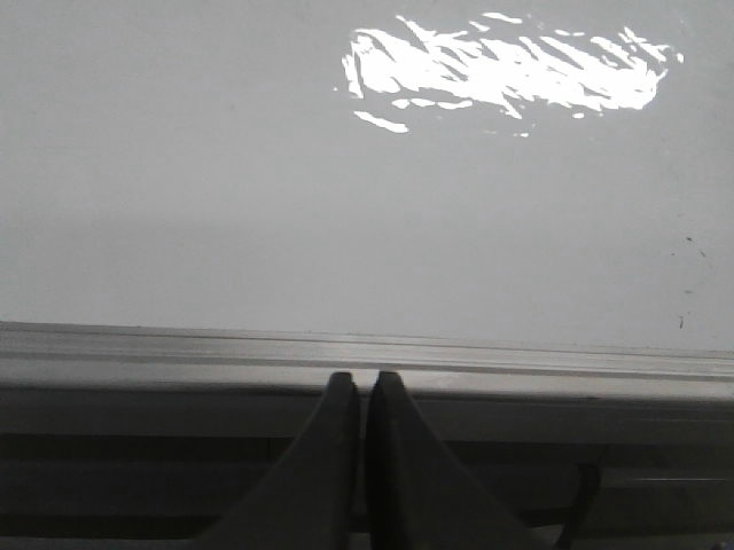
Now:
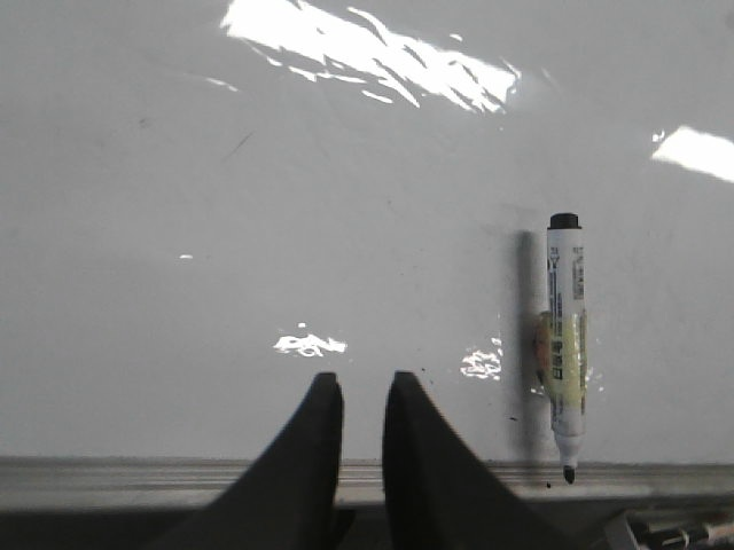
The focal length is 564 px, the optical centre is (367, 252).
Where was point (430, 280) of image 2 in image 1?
[680, 124]
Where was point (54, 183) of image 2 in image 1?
[265, 56]
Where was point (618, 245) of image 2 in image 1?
out of view
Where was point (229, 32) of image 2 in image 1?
out of view
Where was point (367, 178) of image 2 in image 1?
[581, 18]
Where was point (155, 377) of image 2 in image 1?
[385, 247]
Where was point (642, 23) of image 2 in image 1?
out of view
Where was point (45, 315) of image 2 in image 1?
[271, 187]
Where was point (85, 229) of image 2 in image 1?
[298, 99]
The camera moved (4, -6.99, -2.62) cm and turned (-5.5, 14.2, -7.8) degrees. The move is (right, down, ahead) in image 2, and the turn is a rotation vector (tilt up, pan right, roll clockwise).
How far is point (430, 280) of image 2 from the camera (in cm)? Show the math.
Same point in image 1: (680, 124)
Lens distortion: small
Without the rotation = (680, 124) rotated by (5.5, -14.2, 7.8) degrees = (537, 113)
Shift in y = 113 − 280 = -167 px
Pixels from centre = 113 − 252 = -139 px
Depth = (focal length × move down − pixels from centre × move ahead) / shift = (564 × (-6.99) − (-139) × (-2.62)) / (-167) = (-3942.36 − 364.18) / (-167) = -4306.54 / (-167) = 25.8 cm
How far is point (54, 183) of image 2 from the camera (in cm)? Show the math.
Same point in image 1: (265, 56)
Lens distortion: small
Without the rotation = (265, 56) rotated by (5.5, -14.2, 7.8) degrees = (139, -49)
Shift in y = -49 − 183 = -232 px
Pixels from centre = -49 − 252 = -301 px
Depth = (focal length × move down − pixels from centre × move ahead) / shift = (564 × (-6.99) − (-301) × (-2.62)) / (-232) = (-3942.36 − 788.62) / (-232) = -4730.98 / (-232) = 20.4 cm
